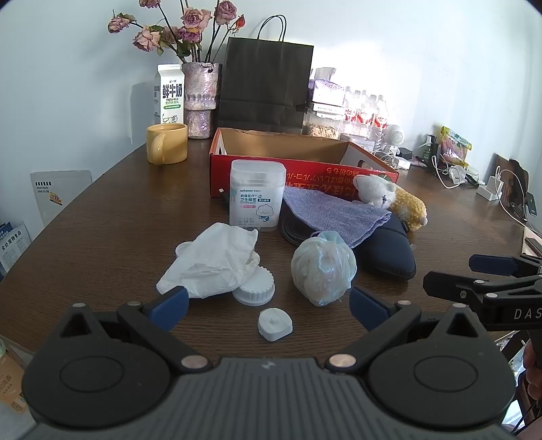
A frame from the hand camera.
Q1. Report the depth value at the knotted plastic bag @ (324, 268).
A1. Looking through the camera, the knotted plastic bag @ (324, 268) is about 20.8 cm away.

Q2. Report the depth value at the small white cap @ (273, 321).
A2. Looking through the camera, the small white cap @ (273, 321) is about 19.8 cm away.

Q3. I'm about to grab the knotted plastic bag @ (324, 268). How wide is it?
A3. For the knotted plastic bag @ (324, 268), the width is 6.0 cm.

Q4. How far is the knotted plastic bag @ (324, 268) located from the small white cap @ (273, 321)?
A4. Measured in 3D, the distance from the knotted plastic bag @ (324, 268) to the small white cap @ (273, 321) is 6.2 cm.

